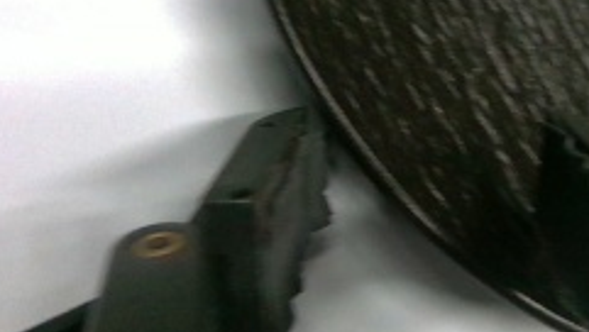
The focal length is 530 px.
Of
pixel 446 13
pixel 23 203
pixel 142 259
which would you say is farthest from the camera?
pixel 446 13

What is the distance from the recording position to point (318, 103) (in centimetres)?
8.4

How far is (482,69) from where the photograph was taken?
12.1 cm

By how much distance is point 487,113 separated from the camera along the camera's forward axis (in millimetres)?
116

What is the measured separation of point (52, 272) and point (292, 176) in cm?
4.5

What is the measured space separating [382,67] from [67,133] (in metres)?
0.061

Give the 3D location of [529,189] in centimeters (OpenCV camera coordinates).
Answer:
(4.5, 0.5, 9.7)

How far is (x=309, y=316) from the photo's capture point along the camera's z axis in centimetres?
10.3

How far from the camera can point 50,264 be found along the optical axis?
3.77 inches

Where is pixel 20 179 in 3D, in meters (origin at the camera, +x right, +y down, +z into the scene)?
(-0.046, 0.002, 0.099)

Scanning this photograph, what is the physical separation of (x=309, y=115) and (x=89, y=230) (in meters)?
0.043

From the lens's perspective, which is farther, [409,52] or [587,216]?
[409,52]

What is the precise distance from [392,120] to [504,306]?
0.050 meters

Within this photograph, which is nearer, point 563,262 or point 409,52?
point 563,262

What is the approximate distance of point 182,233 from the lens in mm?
72

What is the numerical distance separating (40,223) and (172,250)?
0.129 ft

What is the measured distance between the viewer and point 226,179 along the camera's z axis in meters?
0.075

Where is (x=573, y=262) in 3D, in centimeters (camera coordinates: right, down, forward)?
(4.5, 1.6, 8.1)

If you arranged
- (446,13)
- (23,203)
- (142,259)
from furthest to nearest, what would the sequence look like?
(446,13) → (23,203) → (142,259)

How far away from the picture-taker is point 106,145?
0.104 m

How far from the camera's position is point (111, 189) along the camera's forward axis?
0.102 meters

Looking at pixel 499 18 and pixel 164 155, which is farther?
pixel 499 18

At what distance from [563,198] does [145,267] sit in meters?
0.064
